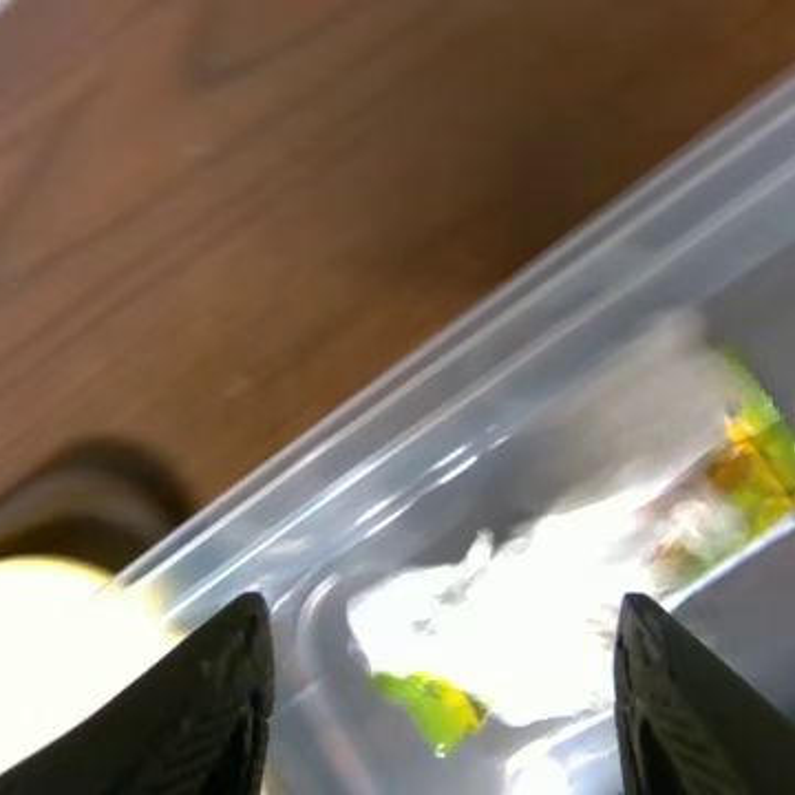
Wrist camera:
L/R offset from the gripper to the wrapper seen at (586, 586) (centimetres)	4 right
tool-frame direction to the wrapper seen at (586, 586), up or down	down
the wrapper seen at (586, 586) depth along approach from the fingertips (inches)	4
